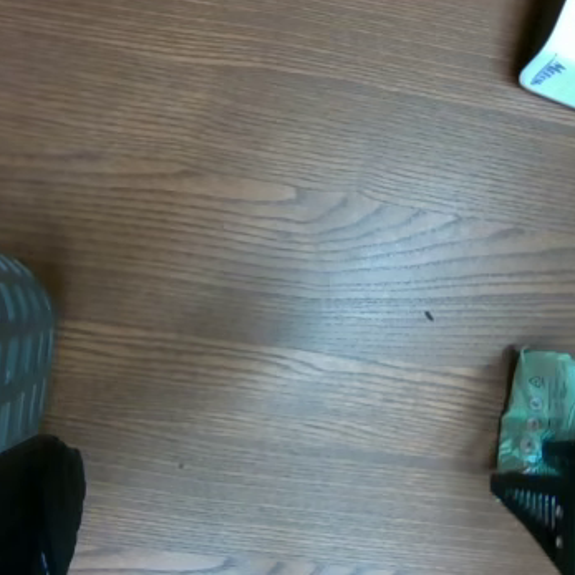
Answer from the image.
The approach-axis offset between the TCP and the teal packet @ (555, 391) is 25cm.
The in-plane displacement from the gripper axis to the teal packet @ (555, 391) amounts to 17cm right and 18cm down.
